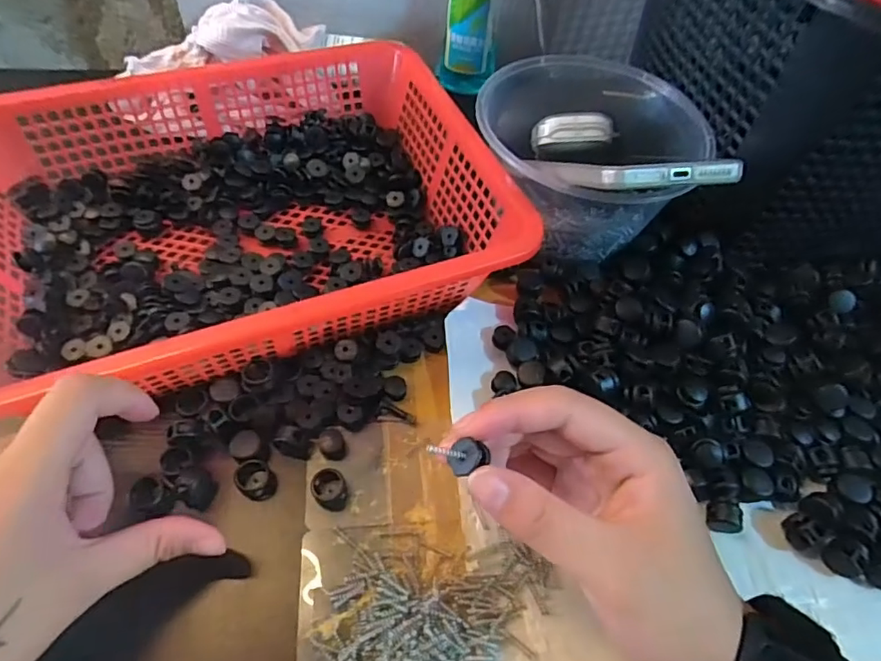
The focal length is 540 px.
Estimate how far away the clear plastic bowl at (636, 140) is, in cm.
35.7
